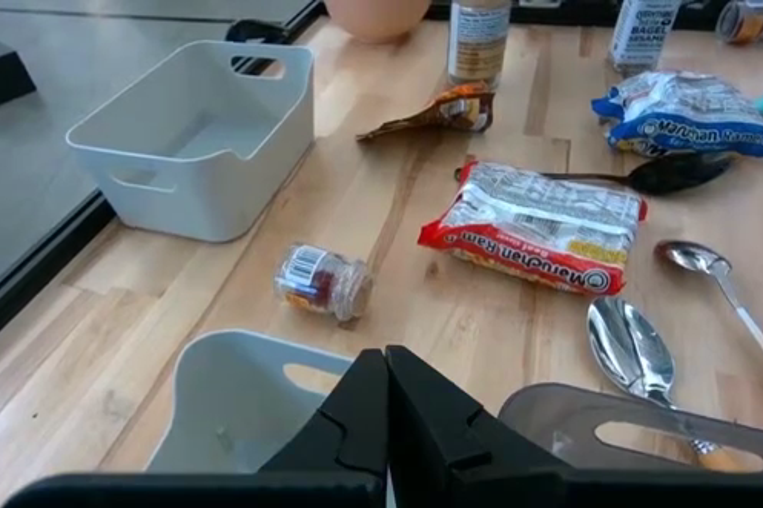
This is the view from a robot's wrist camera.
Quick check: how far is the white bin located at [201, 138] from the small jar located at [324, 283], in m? ~0.268 m
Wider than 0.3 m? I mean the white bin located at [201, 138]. no
